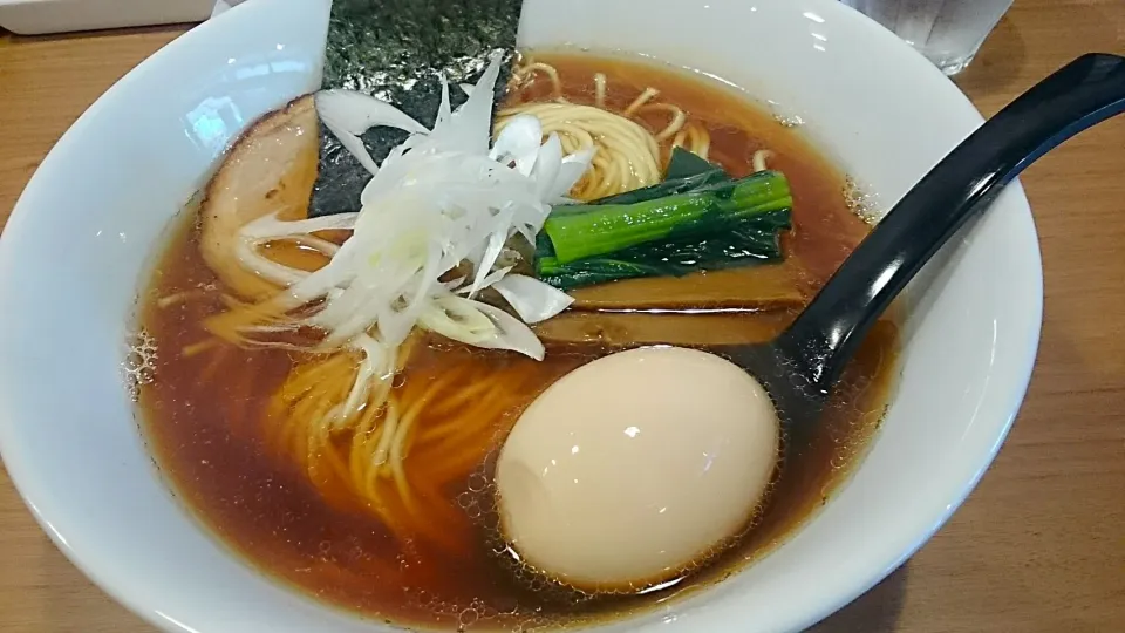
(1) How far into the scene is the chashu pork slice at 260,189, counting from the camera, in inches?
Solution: That's 11.7 in.
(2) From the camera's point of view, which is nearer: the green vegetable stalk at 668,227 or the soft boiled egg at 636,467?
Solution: The nearer one is the soft boiled egg.
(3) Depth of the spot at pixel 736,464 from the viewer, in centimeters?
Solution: That's 23.3 cm.
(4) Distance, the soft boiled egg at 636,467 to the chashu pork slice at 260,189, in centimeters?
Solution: About 12.0 cm apart.
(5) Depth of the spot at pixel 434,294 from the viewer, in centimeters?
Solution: I'd say 26.8 cm.
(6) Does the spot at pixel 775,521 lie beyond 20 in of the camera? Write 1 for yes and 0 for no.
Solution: 0
